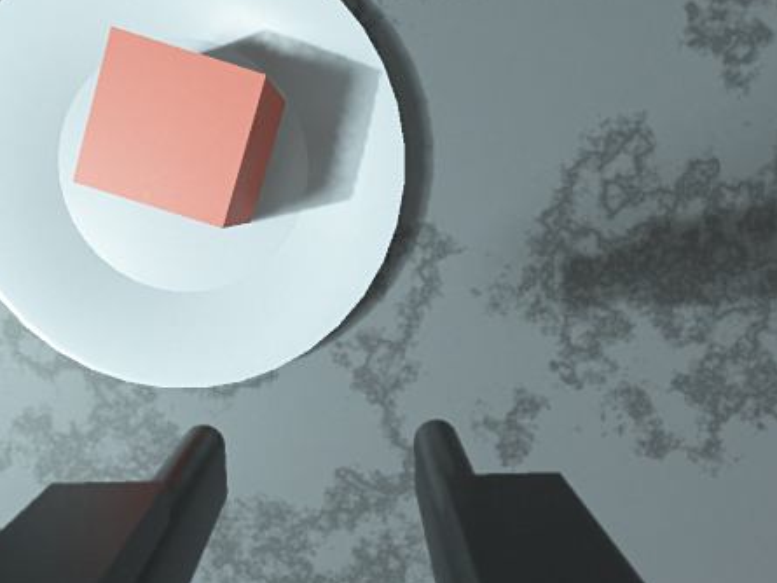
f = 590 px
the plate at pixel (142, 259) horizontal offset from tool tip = 97 millimetres to the left
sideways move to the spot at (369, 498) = 17 millimetres to the right
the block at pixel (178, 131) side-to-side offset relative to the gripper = 58 millimetres to the left
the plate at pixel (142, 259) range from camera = 292 millimetres
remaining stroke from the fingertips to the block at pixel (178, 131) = 84 millimetres
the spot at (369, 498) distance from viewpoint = 310 millimetres
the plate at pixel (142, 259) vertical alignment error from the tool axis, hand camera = 39 millimetres up
